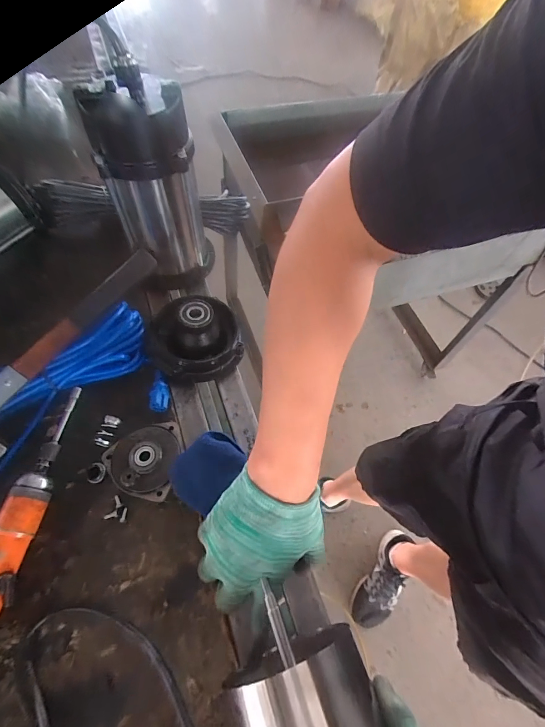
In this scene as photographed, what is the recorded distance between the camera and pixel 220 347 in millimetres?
517

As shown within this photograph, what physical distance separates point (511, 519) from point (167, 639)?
0.366 m

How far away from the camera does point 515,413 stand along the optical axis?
405 mm

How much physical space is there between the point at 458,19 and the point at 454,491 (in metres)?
2.444

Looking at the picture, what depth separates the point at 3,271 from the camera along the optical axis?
554 millimetres

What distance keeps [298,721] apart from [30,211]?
2.344 feet

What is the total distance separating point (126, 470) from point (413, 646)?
42.82 inches

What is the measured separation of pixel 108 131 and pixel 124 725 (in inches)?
24.29

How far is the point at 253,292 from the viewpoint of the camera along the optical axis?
72.27 inches

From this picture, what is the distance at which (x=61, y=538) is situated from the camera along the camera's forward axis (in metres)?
0.411

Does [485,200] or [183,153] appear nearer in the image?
[485,200]

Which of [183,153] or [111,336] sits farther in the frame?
[111,336]

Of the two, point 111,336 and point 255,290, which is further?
point 255,290

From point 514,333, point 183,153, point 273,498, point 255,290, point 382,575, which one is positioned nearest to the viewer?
point 273,498

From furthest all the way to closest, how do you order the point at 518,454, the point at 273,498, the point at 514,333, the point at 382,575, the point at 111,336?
the point at 514,333 > the point at 382,575 > the point at 111,336 > the point at 518,454 > the point at 273,498

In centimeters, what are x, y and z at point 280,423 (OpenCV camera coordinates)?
(0.8, 5.4, 32.1)

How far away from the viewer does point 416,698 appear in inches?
39.09

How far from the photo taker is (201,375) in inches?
19.90

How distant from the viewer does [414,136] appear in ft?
0.709

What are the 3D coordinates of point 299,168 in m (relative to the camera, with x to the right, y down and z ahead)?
(0.085, -0.611, 1.121)

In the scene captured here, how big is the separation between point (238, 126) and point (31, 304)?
78.6 cm

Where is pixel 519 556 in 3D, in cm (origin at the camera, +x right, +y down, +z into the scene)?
(23.4, 18.3, 33.9)

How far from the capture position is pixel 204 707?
34.4cm
